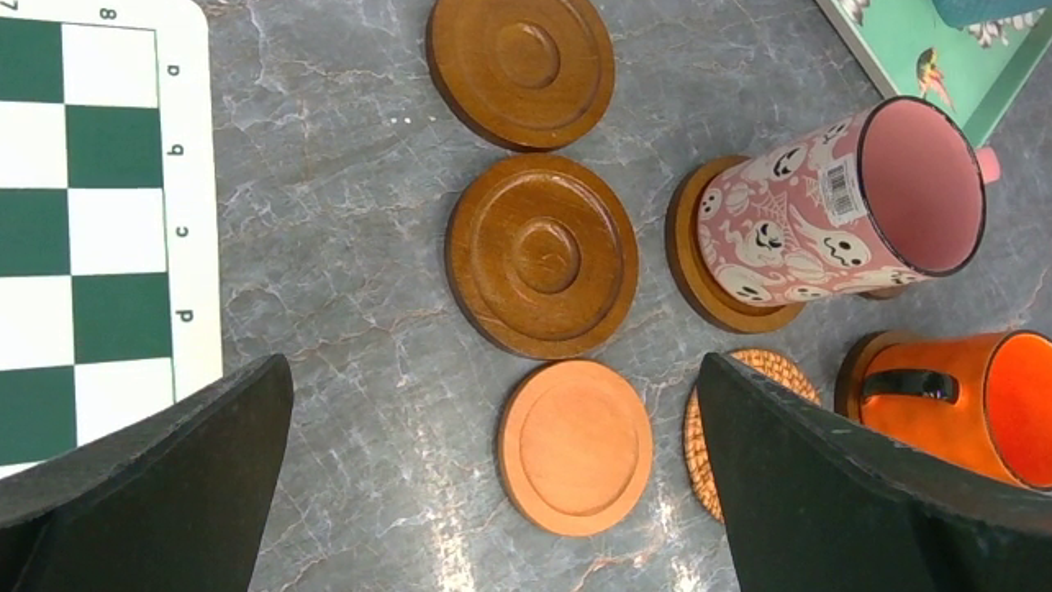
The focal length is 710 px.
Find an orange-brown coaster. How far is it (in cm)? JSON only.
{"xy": [575, 427], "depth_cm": 36.9}
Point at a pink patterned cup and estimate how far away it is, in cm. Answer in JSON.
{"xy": [846, 215], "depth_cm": 31.6}
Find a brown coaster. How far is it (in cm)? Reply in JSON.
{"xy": [523, 71], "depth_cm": 38.9}
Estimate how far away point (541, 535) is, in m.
0.359
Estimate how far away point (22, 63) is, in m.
0.296
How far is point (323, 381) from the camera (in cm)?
32.8
